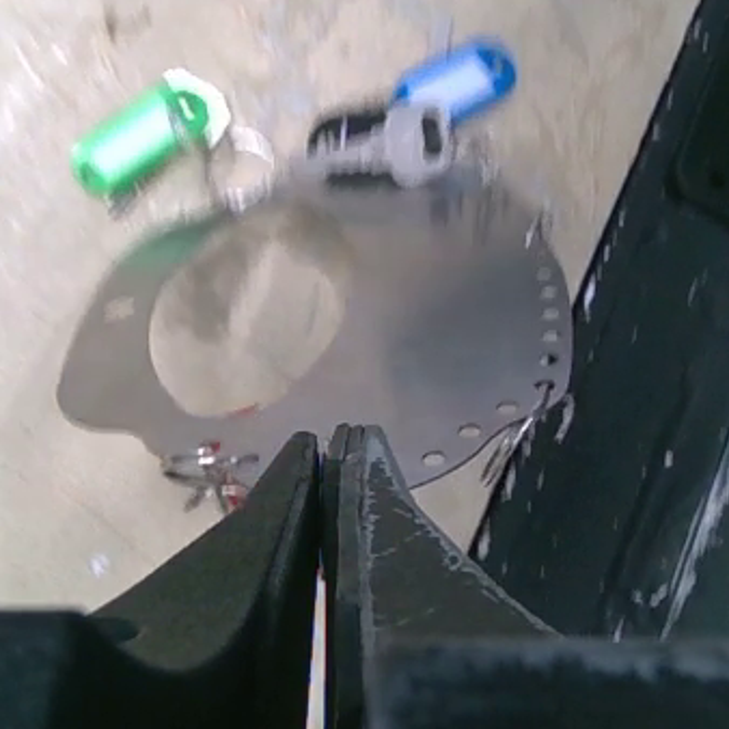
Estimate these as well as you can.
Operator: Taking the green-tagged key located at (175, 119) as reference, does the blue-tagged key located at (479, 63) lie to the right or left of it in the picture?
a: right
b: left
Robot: a
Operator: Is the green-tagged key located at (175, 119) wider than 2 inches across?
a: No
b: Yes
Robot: a
